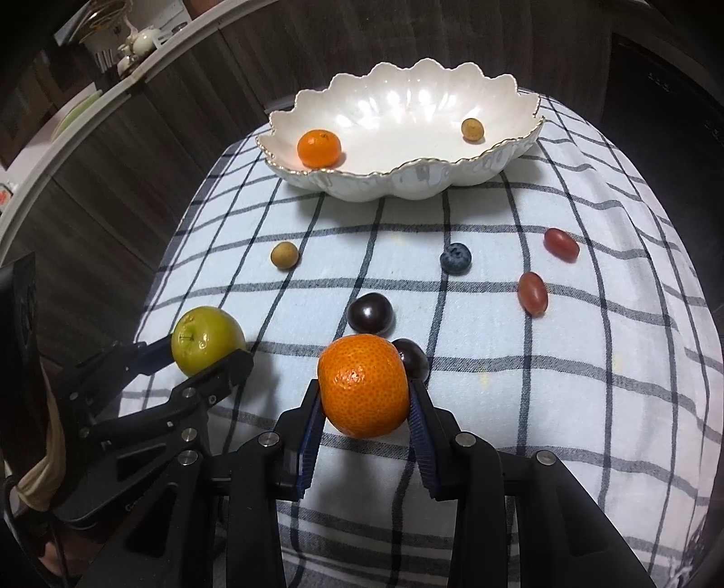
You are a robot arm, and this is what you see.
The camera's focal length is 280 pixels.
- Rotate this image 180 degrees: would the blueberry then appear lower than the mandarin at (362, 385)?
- yes
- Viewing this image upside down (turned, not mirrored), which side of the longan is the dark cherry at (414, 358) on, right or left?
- left
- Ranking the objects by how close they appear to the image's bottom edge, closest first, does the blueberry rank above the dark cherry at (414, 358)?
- no
